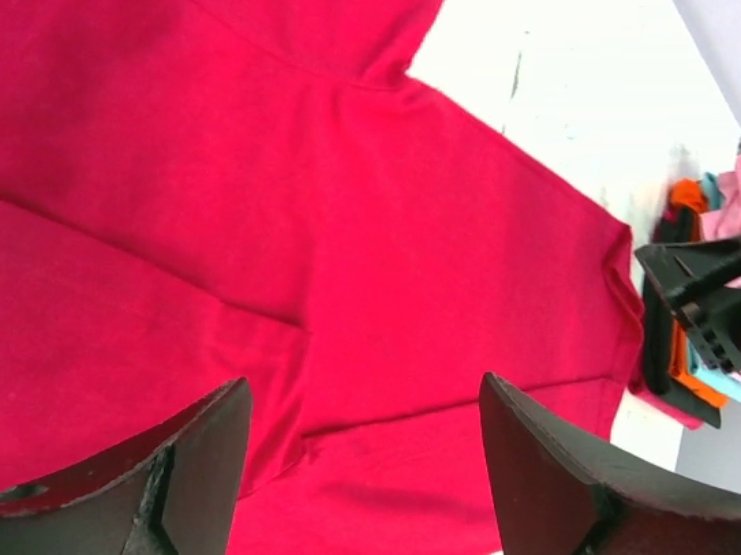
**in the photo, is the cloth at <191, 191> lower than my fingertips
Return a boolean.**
False

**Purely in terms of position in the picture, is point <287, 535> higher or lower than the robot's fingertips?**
Lower

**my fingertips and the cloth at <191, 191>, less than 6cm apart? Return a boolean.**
False

